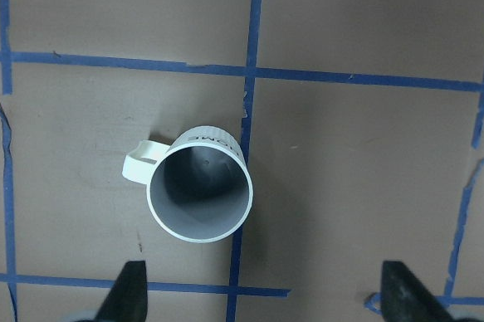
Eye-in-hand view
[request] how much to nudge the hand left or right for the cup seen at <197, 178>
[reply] left: 4.6 centimeters
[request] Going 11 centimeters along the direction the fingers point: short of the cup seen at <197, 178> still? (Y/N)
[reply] Y
